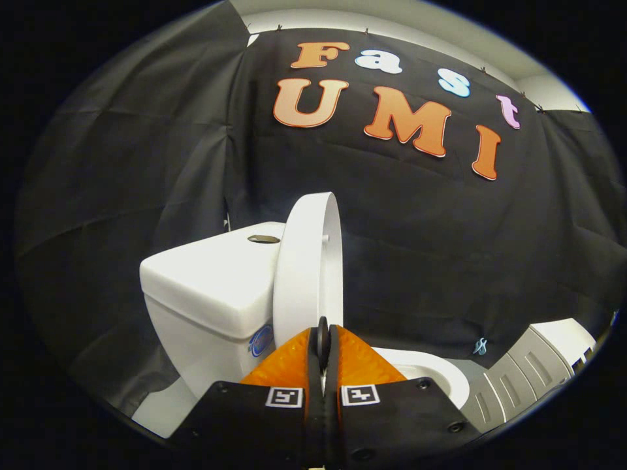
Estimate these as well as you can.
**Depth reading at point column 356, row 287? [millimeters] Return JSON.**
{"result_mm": 1078}

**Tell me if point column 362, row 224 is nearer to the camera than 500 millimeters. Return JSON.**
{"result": false}

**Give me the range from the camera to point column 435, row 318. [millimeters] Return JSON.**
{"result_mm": 1004}

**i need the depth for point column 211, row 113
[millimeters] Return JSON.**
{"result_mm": 741}

